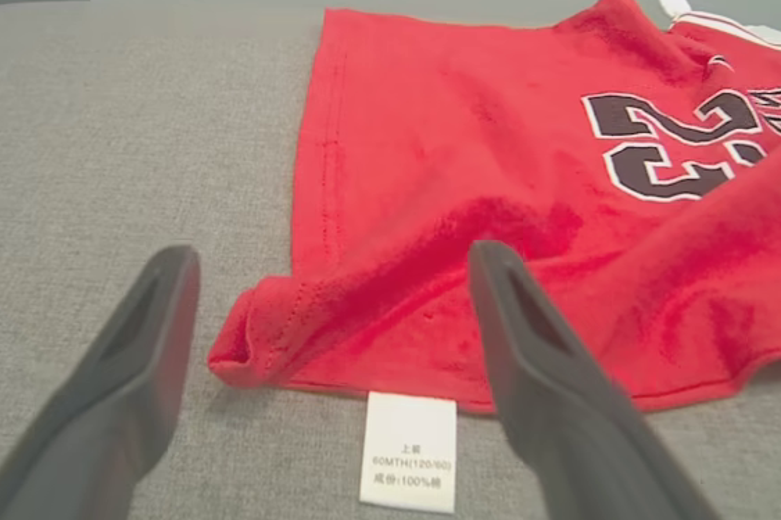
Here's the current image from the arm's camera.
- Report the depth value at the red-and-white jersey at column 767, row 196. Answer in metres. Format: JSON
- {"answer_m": 0.25}
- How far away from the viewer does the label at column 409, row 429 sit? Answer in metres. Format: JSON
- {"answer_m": 0.20}
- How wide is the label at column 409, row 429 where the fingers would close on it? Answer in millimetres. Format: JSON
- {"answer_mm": 26}
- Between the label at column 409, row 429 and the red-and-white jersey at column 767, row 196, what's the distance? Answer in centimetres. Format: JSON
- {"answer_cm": 16}
